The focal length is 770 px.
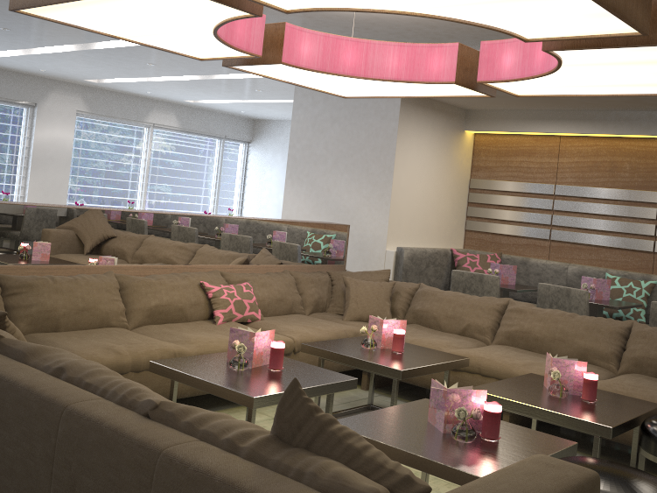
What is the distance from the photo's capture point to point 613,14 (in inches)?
97.5

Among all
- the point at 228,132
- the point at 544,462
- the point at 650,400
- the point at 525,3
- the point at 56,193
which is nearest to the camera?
the point at 544,462

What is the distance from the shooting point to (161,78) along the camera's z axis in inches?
391

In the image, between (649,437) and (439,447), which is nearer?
(439,447)

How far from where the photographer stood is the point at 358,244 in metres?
6.80

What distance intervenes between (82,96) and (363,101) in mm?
6136

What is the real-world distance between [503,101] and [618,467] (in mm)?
4489

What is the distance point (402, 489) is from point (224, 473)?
0.37 metres

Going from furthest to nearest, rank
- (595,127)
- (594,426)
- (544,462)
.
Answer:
1. (595,127)
2. (594,426)
3. (544,462)

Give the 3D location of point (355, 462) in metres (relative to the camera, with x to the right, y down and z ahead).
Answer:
(0.06, 0.46, 1.71)

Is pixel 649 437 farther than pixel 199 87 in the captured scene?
No

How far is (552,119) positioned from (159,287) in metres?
4.03

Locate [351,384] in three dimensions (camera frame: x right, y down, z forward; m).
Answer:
(0.10, 0.61, 3.51)

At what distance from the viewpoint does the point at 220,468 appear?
1.65 meters

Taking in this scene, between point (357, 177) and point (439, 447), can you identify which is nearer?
point (439, 447)

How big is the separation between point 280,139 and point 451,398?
11188 mm

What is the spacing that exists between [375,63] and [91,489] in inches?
120

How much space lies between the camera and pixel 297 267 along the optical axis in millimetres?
5770

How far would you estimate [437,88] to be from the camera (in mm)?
4447

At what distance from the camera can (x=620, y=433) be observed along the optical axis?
324 cm

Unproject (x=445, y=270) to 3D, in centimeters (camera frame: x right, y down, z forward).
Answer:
(106, 21, 704)

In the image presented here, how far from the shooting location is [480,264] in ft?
22.8

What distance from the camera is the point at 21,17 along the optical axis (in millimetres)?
6620
